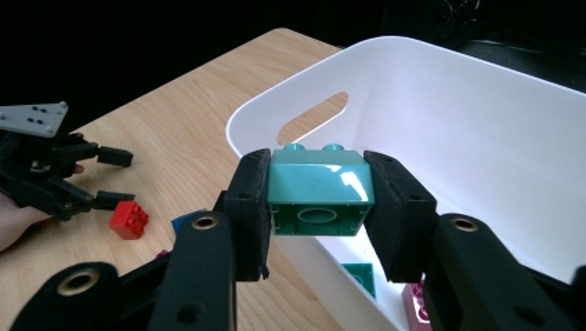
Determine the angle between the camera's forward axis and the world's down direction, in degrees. 43
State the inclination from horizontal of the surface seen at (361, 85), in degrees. 90
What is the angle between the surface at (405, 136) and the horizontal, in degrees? 85
